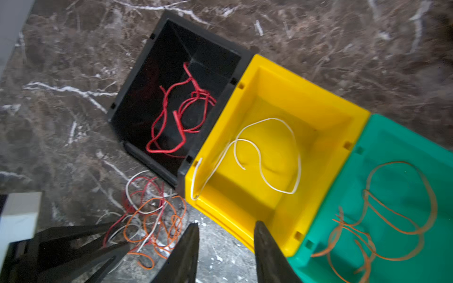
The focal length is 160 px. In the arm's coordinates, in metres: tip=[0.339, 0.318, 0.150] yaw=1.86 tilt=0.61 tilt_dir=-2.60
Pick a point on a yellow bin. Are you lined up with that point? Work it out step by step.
Yellow bin: pixel (236, 199)
Where the gripper would land if lowered vertically: (243, 191)
Offset right in the picture ≈ -0.008 m
Offset up in the picture ≈ -0.011 m
Picture right, in the arm's axes = (cos(yaw), sin(yaw)) = (cos(1.86), sin(1.86)) = (-0.285, 0.958)
Picture up, in the arm's axes = (-sin(yaw), cos(yaw)) = (-0.958, -0.285)
Move = offset right * picture right + offset up * picture up = -0.008 * (-0.285, 0.958) + (-0.011) * (-0.958, -0.285) = (0.013, -0.005) m
Target = tip + move = (0.339, 0.318) + (0.013, -0.005) = (0.352, 0.313) m
Length of the move = sqrt(0.013^2 + (-0.005)^2) = 0.014 m
Lined up (within 0.02 m)? 0.014 < 0.02, so yes
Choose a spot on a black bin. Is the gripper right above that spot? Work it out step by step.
Black bin: pixel (180, 42)
Where the gripper would land if lowered vertically: (243, 191)
Offset right in the picture ≈ -0.080 m
Offset up in the picture ≈ 0.189 m
Picture right, in the arm's axes = (cos(yaw), sin(yaw)) = (cos(1.86), sin(1.86)) = (-0.285, 0.958)
Picture up, in the arm's axes = (-sin(yaw), cos(yaw)) = (-0.958, -0.285)
Move = offset right * picture right + offset up * picture up = -0.080 * (-0.285, 0.958) + 0.189 * (-0.958, -0.285) = (-0.158, -0.131) m
Target = tip + move = (0.339, 0.318) + (-0.158, -0.131) = (0.181, 0.187) m
Length of the move = sqrt((-0.158)^2 + (-0.131)^2) = 0.205 m
Lined up (within 0.02 m)? 0.205 >= 0.02, so no
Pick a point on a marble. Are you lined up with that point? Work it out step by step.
Marble: pixel (371, 49)
Where the gripper would land if lowered vertically: (243, 191)
Offset right in the picture ≈ 0.179 m
Offset up in the picture ≈ 0.182 m
Picture right, in the arm's axes = (cos(yaw), sin(yaw)) = (cos(1.86), sin(1.86)) = (-0.285, 0.958)
Picture up, in the arm's axes = (-sin(yaw), cos(yaw)) = (-0.958, -0.285)
Move = offset right * picture right + offset up * picture up = 0.179 * (-0.285, 0.958) + 0.182 * (-0.958, -0.285) = (-0.225, 0.120) m
Target = tip + move = (0.339, 0.318) + (-0.225, 0.120) = (0.114, 0.438) m
Length of the move = sqrt((-0.225)^2 + 0.120^2) = 0.255 m
Lined up (within 0.02 m)? 0.255 >= 0.02, so no
